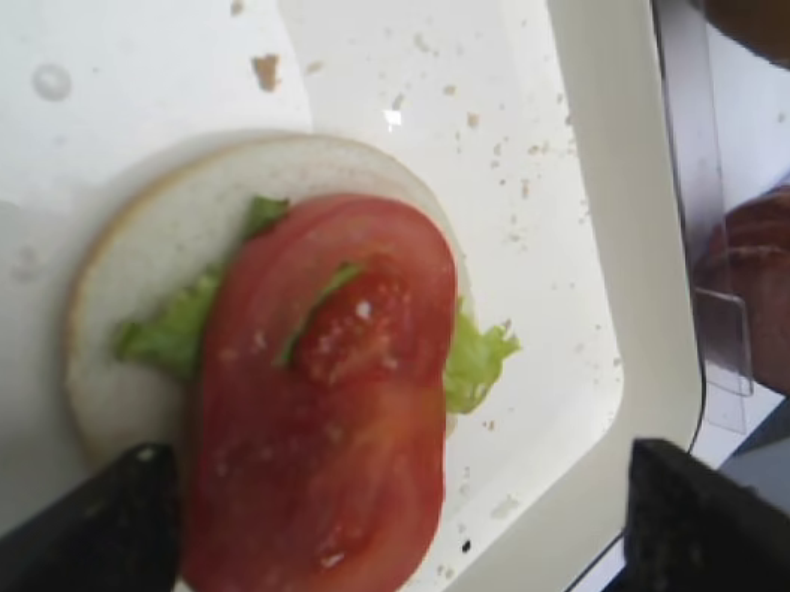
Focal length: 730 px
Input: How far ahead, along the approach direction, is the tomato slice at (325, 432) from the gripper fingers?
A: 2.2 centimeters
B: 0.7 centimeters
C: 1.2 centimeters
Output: A
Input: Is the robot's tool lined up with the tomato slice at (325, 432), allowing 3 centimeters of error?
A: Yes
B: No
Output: A
